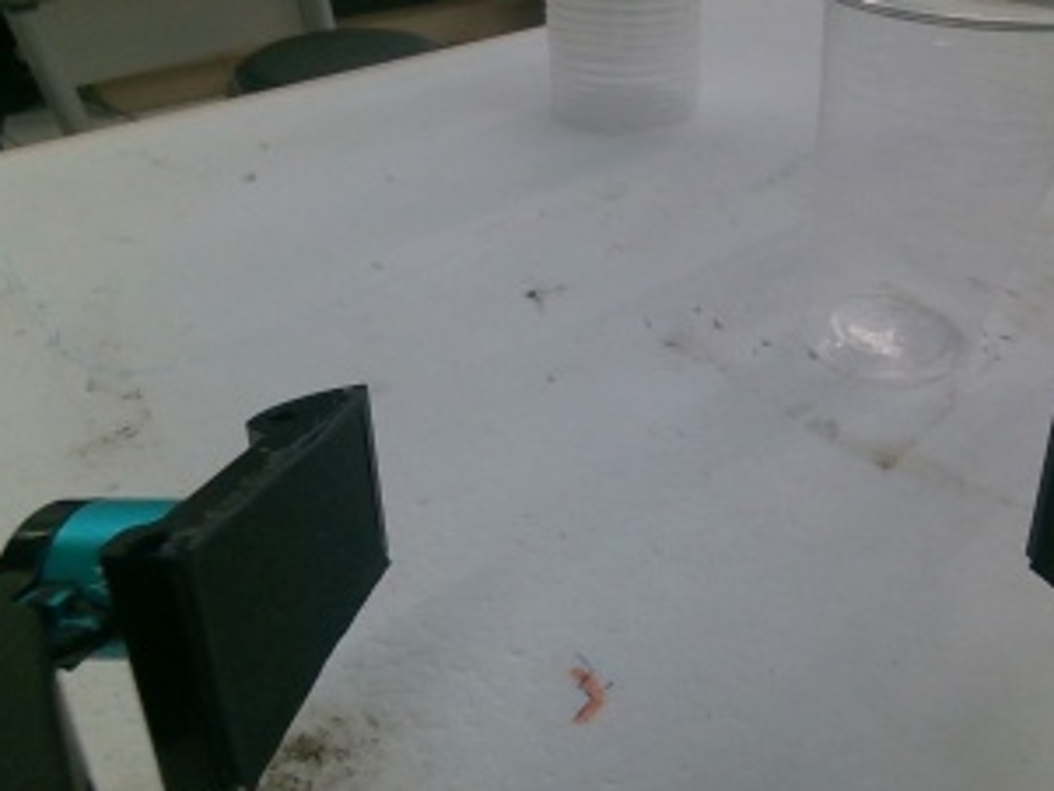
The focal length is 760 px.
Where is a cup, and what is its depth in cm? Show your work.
Position in the image: (625, 40)
Endpoints: (551, 64), (695, 64)
Span in pixels = 695 - 551 = 144 px
True span ~ 6.6 cm
Depth = focal length * true span / span in pixels = 760 * 6.6 / 144 = 34.8 cm
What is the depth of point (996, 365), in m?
0.220
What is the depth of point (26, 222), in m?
0.280
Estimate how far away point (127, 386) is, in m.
0.206
